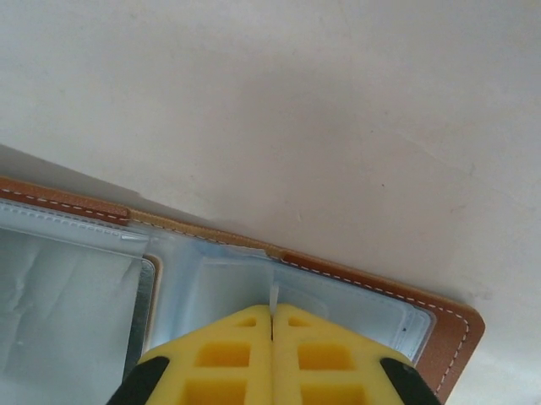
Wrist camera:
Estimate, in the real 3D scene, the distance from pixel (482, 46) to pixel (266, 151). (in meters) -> 0.055
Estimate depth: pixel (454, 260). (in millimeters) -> 90
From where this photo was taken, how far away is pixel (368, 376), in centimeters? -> 5.8
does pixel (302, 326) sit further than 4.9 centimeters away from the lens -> yep
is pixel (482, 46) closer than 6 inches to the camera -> yep
